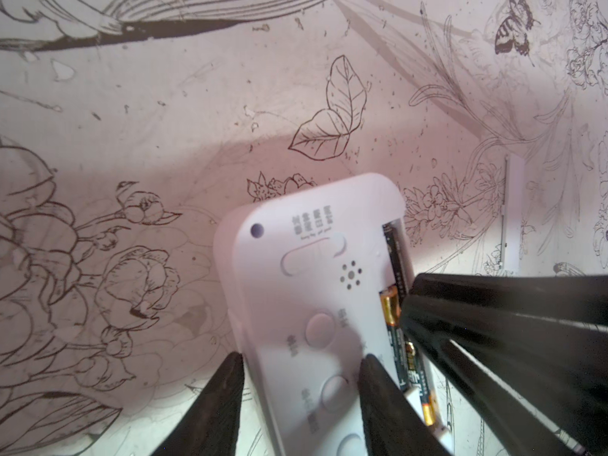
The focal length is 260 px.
The point at 296,174 has a depth from the camera of 14 cm.
In camera coordinates, the point at 465,356 has a depth of 9 cm.
Relative to the camera, the point at 378,272 sits at a depth of 10 cm.
The distance between the lens and the point at 292,441 is 9 cm.
The point at 549,170 appears at a camera distance of 26 cm.
From where the picture was taken, the point at 407,311 is about 10 cm away.
